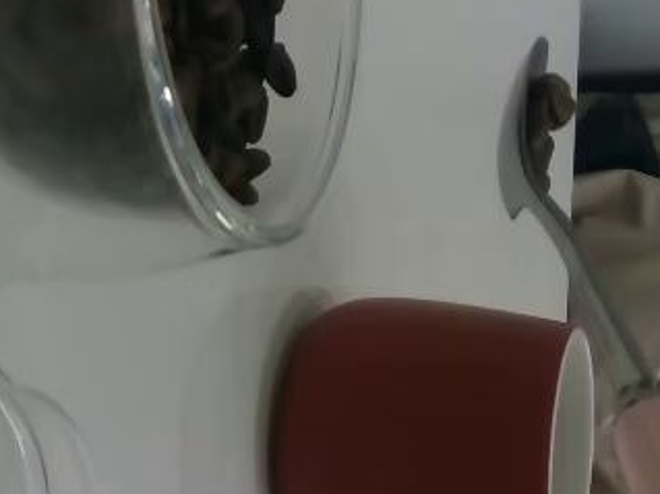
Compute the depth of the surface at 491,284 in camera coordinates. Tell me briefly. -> I'd say 0.682 m.
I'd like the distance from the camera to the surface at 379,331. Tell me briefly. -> Estimated at 0.391 m.
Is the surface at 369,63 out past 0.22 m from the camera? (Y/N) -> Y.
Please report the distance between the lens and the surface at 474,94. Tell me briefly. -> Roughly 0.632 m from the viewpoint.
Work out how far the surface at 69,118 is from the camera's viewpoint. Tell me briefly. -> 0.170 m, roughly.
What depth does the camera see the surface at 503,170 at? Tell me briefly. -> Close to 0.697 m.
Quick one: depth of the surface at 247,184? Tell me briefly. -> The surface at 247,184 sits about 0.201 m away.
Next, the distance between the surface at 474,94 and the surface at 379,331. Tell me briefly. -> 0.266 m or so.
